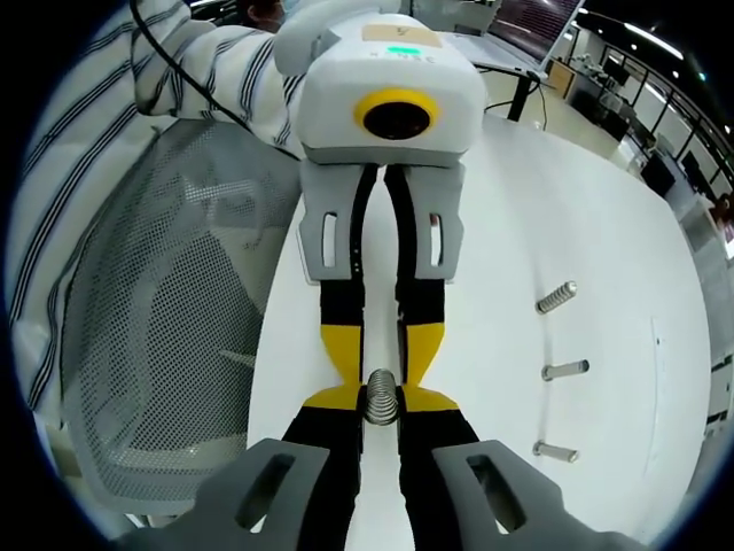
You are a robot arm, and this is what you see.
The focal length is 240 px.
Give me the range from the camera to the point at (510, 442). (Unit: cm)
~16.3 centimetres.
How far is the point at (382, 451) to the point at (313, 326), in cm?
~12.9 centimetres.
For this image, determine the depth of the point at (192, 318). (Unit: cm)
~18.3 centimetres.
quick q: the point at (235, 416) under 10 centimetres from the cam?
No.
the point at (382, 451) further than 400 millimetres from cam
No.
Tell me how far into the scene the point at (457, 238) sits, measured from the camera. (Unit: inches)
~4.7 inches.
